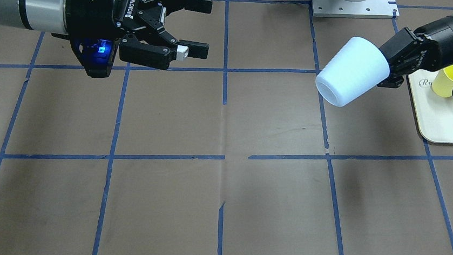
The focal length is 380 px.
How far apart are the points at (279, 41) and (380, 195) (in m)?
0.47
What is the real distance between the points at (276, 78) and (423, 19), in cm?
48.4
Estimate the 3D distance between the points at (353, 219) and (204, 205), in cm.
31.8
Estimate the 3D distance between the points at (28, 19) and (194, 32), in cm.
60.3
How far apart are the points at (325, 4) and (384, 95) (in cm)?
32.2
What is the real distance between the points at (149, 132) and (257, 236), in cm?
33.9
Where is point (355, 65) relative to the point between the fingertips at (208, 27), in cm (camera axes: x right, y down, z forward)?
20.1, 4.9, 1.7
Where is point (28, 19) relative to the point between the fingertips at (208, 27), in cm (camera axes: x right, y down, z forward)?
-20.5, 0.2, -6.1
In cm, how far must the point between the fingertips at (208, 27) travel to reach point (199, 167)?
41.7
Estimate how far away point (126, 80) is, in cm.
94.3
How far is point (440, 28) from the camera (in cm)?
56.6
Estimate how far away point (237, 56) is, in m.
0.99
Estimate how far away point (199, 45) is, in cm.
46.7
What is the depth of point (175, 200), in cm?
79.8
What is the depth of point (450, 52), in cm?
55.9
